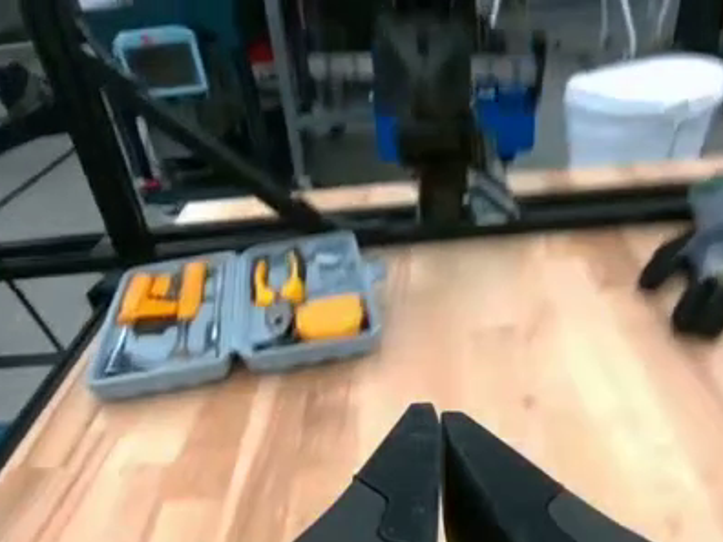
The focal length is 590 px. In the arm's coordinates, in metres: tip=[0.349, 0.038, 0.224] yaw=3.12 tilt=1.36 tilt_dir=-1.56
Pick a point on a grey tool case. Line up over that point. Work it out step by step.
Grey tool case: at (139, 365)
Where the gripper would land: below the picture
Offset right in the picture ≈ -0.246 m
Offset up in the picture ≈ 0.317 m
Picture right, in the arm's axes = (cos(yaw), sin(yaw)) = (cos(3.12), sin(3.12)) = (-1.000, 0.022)
Picture up, in the arm's axes = (-sin(yaw), cos(yaw)) = (-0.022, -1.000)
Move = offset right × picture right + offset up × picture up = -0.246 × (-1.000, 0.022) + 0.317 × (-0.022, -1.000) = (0.239, -0.322) m
New position = tip + move = (0.349, 0.038) + (0.239, -0.322) = (0.588, -0.284) m
Distance to move = √(0.239² + (-0.322)²) = 0.401 m
Lined up to begin with (within 0.02 m)? 0.401 ≥ 0.02, so no
